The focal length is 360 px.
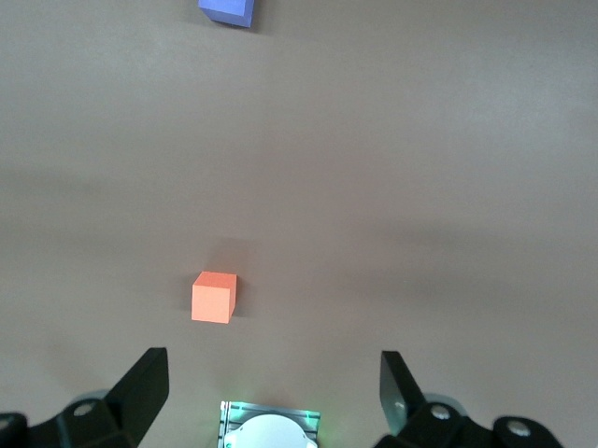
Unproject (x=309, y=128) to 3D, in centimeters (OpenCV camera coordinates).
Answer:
(1.3, -15.1, 56.1)

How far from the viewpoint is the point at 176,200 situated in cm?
59.4

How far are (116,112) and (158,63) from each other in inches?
3.95

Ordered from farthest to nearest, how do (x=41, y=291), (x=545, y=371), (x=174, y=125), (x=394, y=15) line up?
(x=545, y=371)
(x=41, y=291)
(x=174, y=125)
(x=394, y=15)

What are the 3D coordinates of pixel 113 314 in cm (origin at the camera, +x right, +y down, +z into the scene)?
(-34.2, 16.2, 65.4)

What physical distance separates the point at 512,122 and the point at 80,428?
0.64 meters

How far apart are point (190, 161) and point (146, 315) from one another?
0.30m

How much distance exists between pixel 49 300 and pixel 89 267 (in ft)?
0.35

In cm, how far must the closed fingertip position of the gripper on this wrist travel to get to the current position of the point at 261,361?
55.7

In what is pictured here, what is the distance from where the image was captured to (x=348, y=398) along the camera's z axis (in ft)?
2.31

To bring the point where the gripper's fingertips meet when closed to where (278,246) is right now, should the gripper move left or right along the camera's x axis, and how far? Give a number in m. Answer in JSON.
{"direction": "left", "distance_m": 0.027}

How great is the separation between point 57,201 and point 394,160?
557 mm

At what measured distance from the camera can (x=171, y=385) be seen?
696 millimetres

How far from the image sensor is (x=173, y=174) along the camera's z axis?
0.58 m

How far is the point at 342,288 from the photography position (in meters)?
0.64

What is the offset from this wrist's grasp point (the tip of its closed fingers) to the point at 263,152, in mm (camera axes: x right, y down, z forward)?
(-48, -175, 408)

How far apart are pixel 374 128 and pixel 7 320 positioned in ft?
2.41

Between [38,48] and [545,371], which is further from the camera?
[545,371]

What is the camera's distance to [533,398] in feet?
2.30

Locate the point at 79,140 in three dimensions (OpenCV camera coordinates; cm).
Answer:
(-35.0, -13.5, 56.7)

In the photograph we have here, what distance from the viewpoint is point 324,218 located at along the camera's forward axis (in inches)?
23.69

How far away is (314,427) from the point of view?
72.4 cm

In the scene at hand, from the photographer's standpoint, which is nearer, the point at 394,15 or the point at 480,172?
the point at 394,15

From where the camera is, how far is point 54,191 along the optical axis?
1.937ft

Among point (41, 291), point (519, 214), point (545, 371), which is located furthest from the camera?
point (545, 371)

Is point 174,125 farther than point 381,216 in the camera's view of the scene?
No

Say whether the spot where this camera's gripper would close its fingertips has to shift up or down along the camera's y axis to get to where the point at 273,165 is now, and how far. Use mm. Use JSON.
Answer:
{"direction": "up", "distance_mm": 155}
